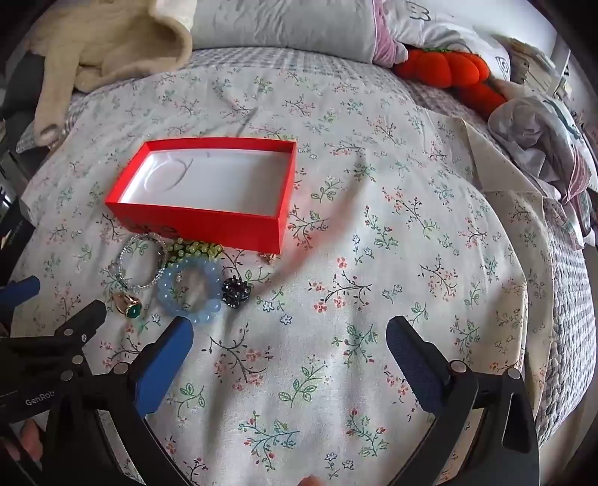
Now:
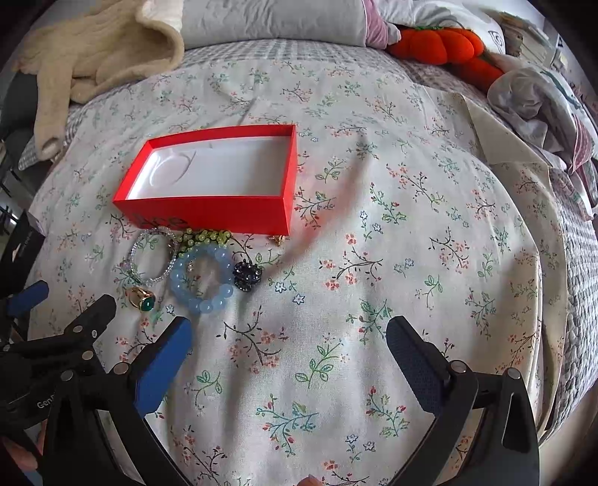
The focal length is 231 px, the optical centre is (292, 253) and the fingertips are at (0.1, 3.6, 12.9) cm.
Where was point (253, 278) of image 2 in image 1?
[242, 295]
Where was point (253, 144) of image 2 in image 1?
[251, 157]
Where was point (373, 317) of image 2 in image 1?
[359, 341]
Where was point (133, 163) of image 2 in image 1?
[129, 163]
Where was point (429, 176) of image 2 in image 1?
[423, 202]
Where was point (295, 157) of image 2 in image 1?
[292, 175]
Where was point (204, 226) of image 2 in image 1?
[195, 238]
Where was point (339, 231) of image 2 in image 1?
[330, 254]
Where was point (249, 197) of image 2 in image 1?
[243, 214]
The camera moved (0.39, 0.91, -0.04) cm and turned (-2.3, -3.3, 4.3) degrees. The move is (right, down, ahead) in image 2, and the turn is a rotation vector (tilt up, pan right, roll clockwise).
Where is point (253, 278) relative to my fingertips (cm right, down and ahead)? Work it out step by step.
In image 1: (242, 295)
Lens distortion: too large to triangulate
Depth by eye ≈ 18.5 cm
Right of the camera = (x − centre x) × depth / focal length = (253 − 292) × 18.5 / 231 = -3.1 cm
Down from the camera = (y − centre y) × depth / focal length = (278 − 253) × 18.5 / 231 = 2.0 cm
Offset = (right, down, depth) − fingertips = (-3.1, 2.0, 18.5) − (0.1, 3.6, 12.9) = (-3.2, -1.6, 5.6) cm
Between the fingers? no
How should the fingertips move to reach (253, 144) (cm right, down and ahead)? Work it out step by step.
In image 1: (251, 157)
Lens distortion: small
With the camera's turn undone = (251, 157) rotated by (2.3, 3.3, -4.3) degrees = (257, 150)
Shift in y = 150 − 144 = 6 px, too small to triangulate
Depth by eye ≈ 21.1 cm
Right of the camera ≈ -4.0 cm
Down from the camera ≈ -11.0 cm
Offset = (right, down, depth) − fingertips = (-4.0, -11.0, 21.1) − (0.1, 3.6, 12.9) = (-4.1, -14.6, 8.2) cm
Between the fingers? no
